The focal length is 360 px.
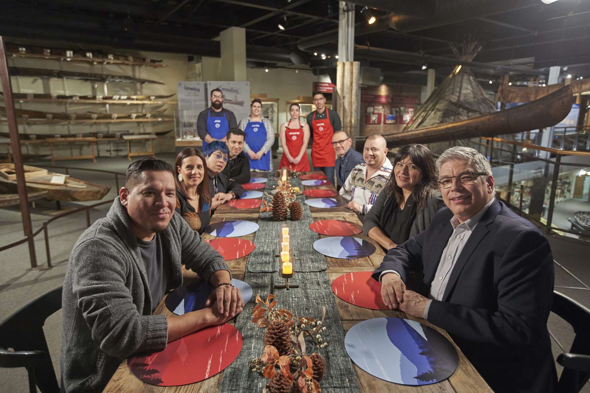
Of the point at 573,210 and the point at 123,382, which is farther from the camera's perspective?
the point at 573,210

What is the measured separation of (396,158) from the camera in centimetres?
240

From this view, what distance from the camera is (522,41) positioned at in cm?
910

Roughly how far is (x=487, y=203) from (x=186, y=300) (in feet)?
4.39

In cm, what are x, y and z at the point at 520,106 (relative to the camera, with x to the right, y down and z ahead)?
(247, -99, 399)

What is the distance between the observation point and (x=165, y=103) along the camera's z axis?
496 inches

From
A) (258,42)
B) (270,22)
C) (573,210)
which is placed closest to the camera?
(573,210)

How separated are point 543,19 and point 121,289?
8.38m

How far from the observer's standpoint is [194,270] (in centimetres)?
178

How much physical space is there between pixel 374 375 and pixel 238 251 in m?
1.15

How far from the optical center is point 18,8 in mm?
7477

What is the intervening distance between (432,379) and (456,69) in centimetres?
790

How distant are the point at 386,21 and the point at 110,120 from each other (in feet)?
29.8

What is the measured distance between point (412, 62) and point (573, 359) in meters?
10.5

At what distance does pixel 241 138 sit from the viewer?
4.19 meters

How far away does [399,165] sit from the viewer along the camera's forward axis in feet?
7.74

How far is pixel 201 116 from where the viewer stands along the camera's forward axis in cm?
600

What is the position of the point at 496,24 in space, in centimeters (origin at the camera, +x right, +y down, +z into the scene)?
(425, -364, 768)

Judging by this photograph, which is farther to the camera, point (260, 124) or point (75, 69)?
point (75, 69)

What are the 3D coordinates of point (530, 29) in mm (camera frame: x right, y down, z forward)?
(5211, -3701, 8062)

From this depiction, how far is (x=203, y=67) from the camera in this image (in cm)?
1168

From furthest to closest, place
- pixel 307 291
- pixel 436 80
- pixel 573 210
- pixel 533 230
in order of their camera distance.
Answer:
pixel 436 80
pixel 573 210
pixel 307 291
pixel 533 230

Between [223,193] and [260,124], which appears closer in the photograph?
[223,193]
